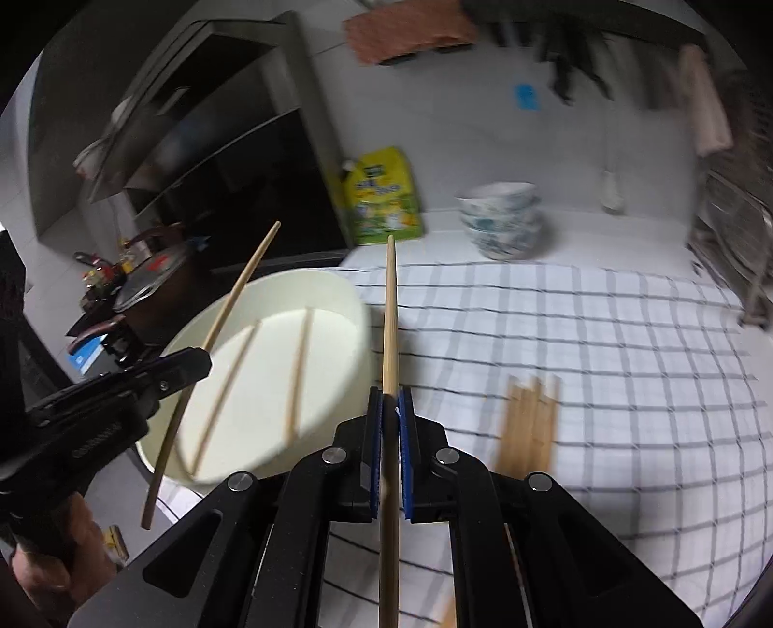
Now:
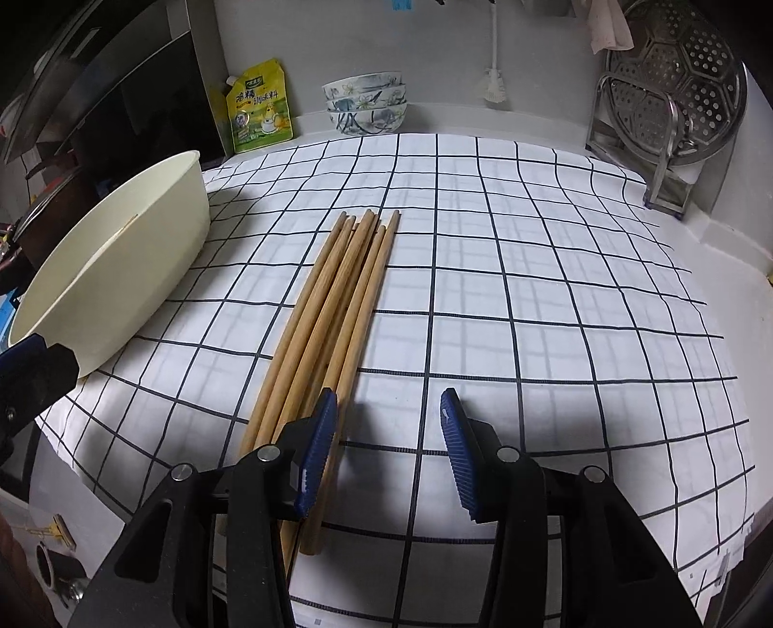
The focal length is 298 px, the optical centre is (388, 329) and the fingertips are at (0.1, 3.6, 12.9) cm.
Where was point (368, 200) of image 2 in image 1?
[526, 356]
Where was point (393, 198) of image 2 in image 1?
[546, 354]
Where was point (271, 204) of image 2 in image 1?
[430, 345]
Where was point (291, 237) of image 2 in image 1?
[463, 398]
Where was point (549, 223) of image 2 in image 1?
[667, 375]
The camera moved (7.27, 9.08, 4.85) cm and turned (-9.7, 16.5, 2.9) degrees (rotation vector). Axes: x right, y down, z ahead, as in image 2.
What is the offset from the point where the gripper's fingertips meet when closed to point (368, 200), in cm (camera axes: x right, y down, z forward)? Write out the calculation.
In image 1: (526, 356)
Lens distortion: too large to triangulate
Estimated depth ~ 25.4 cm
Right of the camera ~ -1.8 cm
Down from the camera ~ -11.8 cm
Offset = (right, down, depth) - fingertips = (-1.8, -11.8, 25.4) - (0.1, 3.6, 12.9) = (-1.9, -15.4, 12.5) cm
If I closed now, would that point be between the fingertips? no
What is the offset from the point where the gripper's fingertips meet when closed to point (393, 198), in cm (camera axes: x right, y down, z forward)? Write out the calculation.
In image 1: (546, 354)
Lens distortion: too large to triangulate
Estimated depth ~ 25.3 cm
Right of the camera ~ 0.4 cm
Down from the camera ~ -11.9 cm
Offset = (right, down, depth) - fingertips = (0.4, -11.9, 25.3) - (0.1, 3.6, 12.9) = (0.3, -15.5, 12.4) cm
If I closed now, would that point be between the fingertips? no
